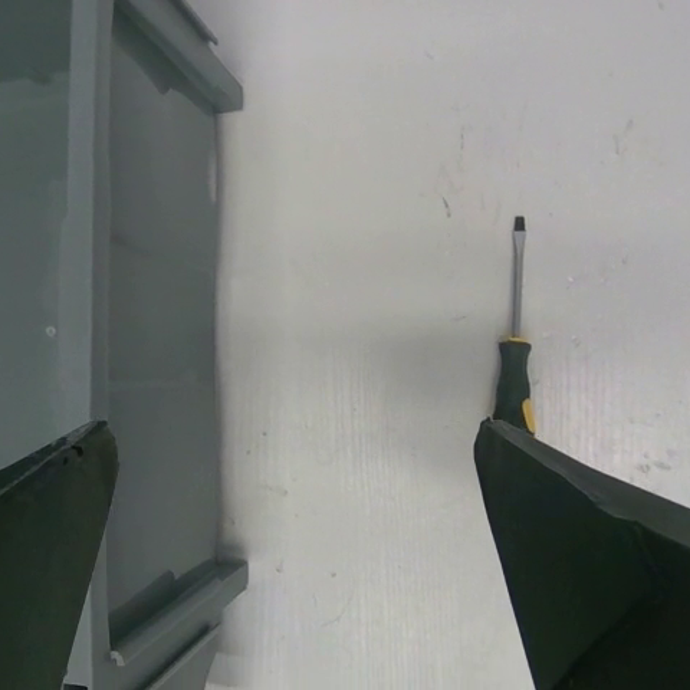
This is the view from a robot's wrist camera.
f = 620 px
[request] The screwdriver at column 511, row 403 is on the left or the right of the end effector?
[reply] I'd say right.
